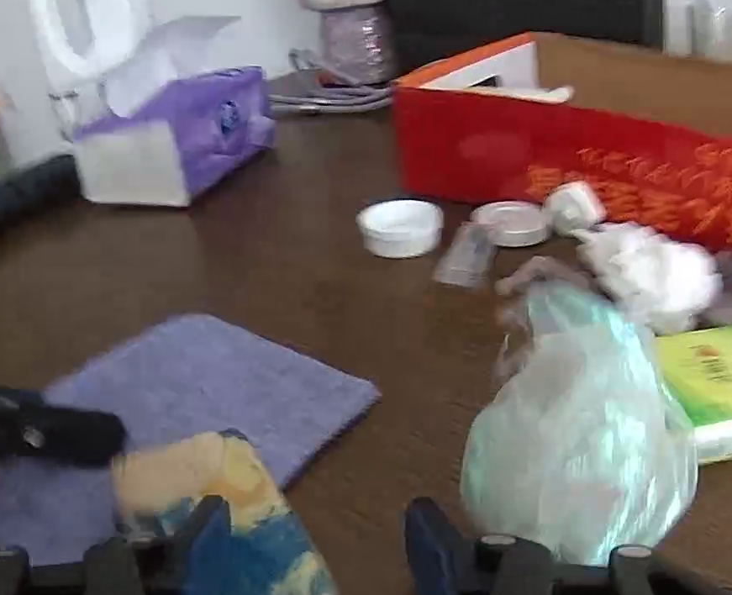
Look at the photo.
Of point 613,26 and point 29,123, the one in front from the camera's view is point 613,26.
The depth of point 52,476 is 20 cm.
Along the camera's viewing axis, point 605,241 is 26 cm out.
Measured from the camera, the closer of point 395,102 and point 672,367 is point 672,367.
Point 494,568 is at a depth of 9 cm.
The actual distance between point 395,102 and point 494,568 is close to 31 cm.
